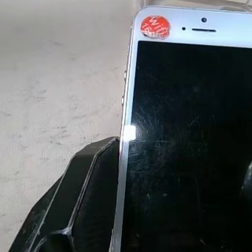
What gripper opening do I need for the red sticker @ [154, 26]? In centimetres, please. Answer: To fit around the red sticker @ [154, 26], the fingers should spread 1.1 centimetres.
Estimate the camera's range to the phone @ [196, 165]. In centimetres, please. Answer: From the lens, the phone @ [196, 165] is about 9.7 centimetres away.
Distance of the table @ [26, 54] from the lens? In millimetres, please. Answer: The table @ [26, 54] has a depth from the camera of 114 millimetres.
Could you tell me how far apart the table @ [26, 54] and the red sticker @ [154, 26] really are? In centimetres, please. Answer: In the real scene, the table @ [26, 54] and the red sticker @ [154, 26] are separated by 5.2 centimetres, point to point.
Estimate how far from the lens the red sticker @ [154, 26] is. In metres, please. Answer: Measured from the camera, the red sticker @ [154, 26] is 0.111 metres away.
